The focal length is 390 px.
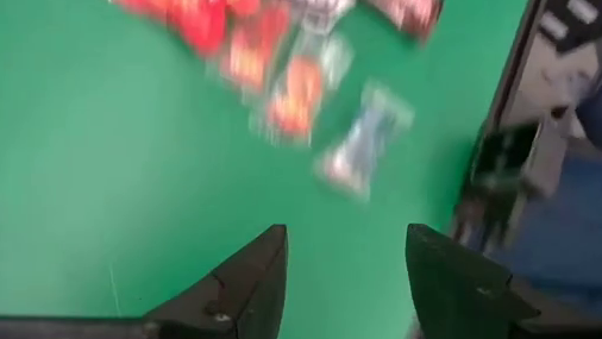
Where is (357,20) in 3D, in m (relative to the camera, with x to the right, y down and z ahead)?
(0.039, -0.103, 0.267)

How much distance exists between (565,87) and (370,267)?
98.3cm

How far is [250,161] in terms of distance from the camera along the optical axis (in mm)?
220

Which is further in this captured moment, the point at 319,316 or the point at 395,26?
the point at 395,26

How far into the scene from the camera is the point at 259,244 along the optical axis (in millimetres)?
89

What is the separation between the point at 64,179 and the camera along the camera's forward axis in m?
0.185

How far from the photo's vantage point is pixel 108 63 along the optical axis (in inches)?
8.02

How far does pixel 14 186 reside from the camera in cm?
17.8

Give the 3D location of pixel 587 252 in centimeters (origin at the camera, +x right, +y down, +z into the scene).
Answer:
(36.8, 10.7, 49.3)

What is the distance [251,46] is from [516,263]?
45.0cm

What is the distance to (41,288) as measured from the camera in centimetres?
17.3

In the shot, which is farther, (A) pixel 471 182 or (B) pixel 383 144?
(A) pixel 471 182

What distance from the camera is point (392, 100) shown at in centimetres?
26.3

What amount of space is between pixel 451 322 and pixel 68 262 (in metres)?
0.175

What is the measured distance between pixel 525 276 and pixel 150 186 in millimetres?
488

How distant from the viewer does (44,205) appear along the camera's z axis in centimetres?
18.0

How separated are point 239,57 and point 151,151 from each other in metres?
0.074

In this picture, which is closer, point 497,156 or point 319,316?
point 319,316

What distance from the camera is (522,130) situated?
24.6 centimetres

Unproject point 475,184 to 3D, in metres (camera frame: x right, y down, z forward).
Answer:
(0.117, 0.010, 0.259)

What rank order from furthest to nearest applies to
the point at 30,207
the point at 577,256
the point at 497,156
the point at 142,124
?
the point at 577,256
the point at 497,156
the point at 142,124
the point at 30,207

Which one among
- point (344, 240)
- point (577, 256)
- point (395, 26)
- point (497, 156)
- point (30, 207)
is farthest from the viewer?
point (577, 256)

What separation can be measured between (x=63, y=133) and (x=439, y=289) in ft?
0.617
